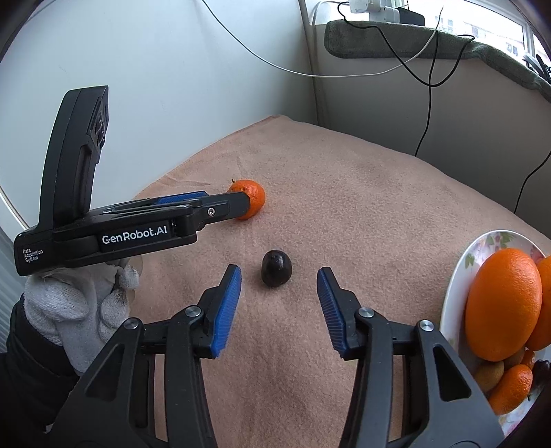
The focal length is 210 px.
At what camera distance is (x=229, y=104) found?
0.322 metres

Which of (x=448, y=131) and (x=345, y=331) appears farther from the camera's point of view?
(x=448, y=131)

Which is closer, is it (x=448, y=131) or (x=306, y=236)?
(x=306, y=236)

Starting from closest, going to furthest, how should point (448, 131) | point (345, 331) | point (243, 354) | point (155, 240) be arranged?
point (345, 331), point (155, 240), point (243, 354), point (448, 131)

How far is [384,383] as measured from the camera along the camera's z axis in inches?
1.62

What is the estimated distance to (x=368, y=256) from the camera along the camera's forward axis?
16.1cm

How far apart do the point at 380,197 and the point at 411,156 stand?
10.6cm

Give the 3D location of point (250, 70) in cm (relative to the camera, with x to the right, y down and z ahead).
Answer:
(-4.6, -26.5, 31.2)

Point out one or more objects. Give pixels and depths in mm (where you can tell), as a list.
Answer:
- flowered white plate (458, 286)
- small dark plum-like fruit (277, 268): 154 mm

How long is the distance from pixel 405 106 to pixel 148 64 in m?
0.425

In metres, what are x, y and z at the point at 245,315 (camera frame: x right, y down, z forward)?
(-0.023, 0.073, 0.146)

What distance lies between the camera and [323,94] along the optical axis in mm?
430

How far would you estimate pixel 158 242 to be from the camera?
9.6 centimetres

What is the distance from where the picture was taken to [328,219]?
19.7 cm

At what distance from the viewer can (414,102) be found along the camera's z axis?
27.7 centimetres

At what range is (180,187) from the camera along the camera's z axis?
28.1 cm

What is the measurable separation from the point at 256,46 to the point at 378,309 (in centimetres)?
42.1

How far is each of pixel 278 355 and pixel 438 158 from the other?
1.330ft
